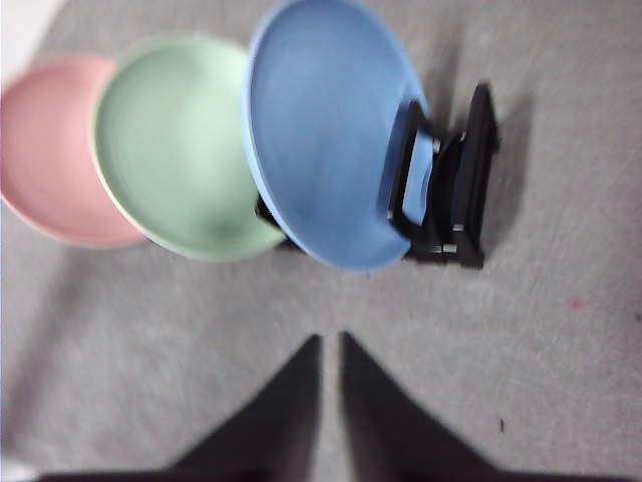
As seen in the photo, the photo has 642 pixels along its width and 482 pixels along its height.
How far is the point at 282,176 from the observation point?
0.292 metres

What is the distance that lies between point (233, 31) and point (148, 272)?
34.4 cm

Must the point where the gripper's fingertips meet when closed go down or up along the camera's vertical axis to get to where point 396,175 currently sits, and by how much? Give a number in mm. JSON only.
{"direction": "up", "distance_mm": 77}

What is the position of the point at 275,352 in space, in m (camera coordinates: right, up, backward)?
(-0.047, -0.100, -0.400)

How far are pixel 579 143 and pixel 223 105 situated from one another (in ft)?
1.002

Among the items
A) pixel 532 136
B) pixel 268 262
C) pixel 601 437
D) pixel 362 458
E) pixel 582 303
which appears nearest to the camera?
pixel 362 458

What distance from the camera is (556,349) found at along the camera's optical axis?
1.032 feet

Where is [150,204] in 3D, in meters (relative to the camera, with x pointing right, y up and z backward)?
(-0.143, 0.028, -0.365)

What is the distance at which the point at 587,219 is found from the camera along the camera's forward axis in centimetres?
33.8

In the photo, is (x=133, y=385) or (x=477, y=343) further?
(x=133, y=385)

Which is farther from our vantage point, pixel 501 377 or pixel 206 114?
pixel 206 114

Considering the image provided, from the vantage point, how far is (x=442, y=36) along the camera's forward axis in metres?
0.462

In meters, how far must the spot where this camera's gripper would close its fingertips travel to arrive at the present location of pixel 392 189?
0.220

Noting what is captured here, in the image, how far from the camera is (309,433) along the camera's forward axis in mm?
97

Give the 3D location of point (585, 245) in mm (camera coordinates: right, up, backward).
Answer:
(187, -4, -332)

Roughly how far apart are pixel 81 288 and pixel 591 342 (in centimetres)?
53.0

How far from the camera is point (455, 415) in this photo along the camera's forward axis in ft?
1.067

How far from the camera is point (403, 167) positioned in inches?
13.15

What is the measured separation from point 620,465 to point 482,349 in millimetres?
105

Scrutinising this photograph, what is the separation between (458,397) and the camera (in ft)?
1.078

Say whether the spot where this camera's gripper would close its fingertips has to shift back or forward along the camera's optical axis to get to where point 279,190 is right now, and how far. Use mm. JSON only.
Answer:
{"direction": "forward", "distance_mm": 160}

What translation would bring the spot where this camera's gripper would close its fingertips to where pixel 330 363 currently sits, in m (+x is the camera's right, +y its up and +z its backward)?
(0.000, -0.073, -0.255)

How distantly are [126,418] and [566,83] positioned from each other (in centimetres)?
50.6

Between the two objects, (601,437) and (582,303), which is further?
(582,303)

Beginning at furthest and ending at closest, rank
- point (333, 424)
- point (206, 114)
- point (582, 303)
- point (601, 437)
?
point (206, 114), point (333, 424), point (582, 303), point (601, 437)

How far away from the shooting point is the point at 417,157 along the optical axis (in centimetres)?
37.4

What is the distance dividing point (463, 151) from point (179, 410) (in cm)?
33.7
